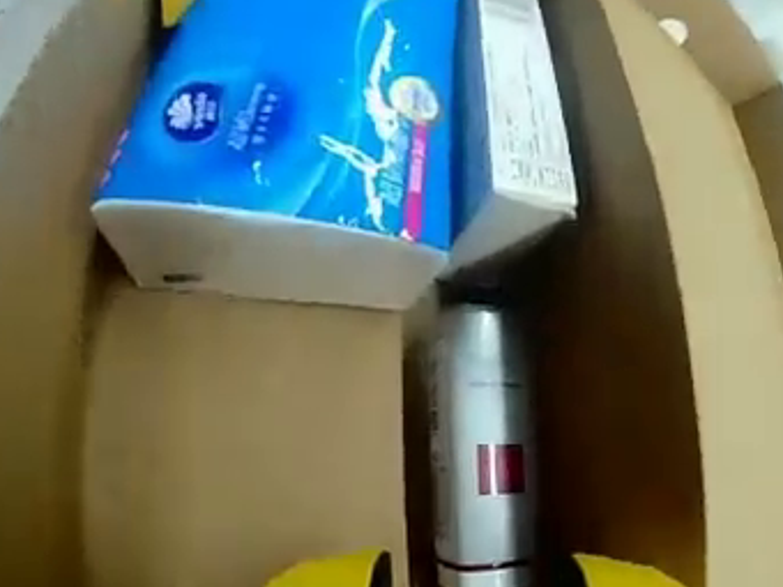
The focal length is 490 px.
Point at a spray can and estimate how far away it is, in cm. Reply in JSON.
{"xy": [480, 369], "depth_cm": 14.8}
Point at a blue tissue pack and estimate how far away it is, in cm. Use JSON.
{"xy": [279, 171], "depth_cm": 10.8}
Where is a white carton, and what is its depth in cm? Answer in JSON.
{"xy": [517, 173], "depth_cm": 13.0}
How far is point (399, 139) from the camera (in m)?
0.125
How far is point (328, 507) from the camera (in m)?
0.146
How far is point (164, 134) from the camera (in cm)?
9.9
